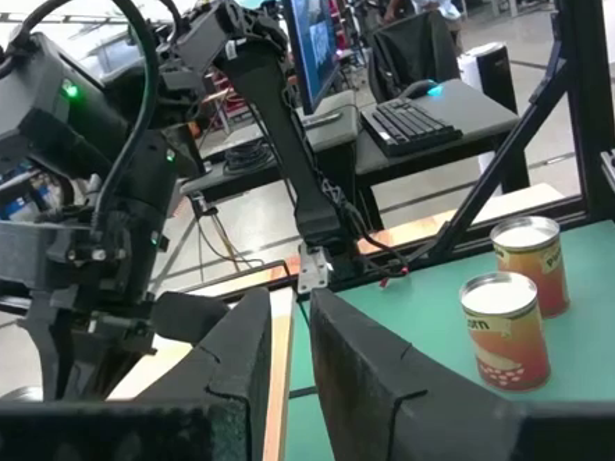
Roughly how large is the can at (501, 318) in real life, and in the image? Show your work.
Actual size ≈ 11.5 cm
Edge pixels: (494, 274), (515, 390)
Size in pixels = √((515 - 494)² + (390 - 274)²) = 118 px
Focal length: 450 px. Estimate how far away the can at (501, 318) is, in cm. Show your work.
Depth = focal length · actual size / size in pixels = 450 · 11.5 / 118 = 43.9 cm
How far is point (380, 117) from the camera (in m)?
1.226
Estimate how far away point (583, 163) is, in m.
0.593
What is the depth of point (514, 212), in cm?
71.2
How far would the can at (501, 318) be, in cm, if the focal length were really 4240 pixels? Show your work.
Depth = focal length · actual size / size in pixels = 4240 · 11.5 / 118 = 413.2 cm
